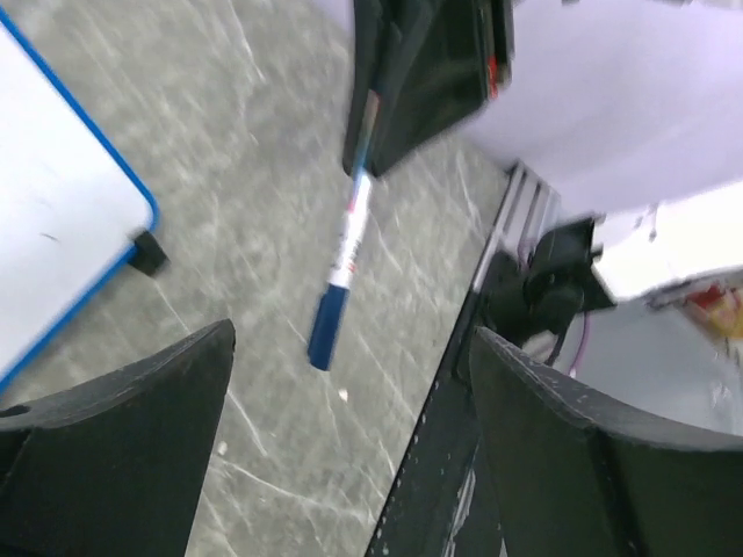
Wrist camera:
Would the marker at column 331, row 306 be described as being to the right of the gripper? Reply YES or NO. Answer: NO
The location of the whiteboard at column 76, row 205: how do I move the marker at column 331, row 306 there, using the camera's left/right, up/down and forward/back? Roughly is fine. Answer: Left by 167 mm / up by 60 mm / forward by 67 mm
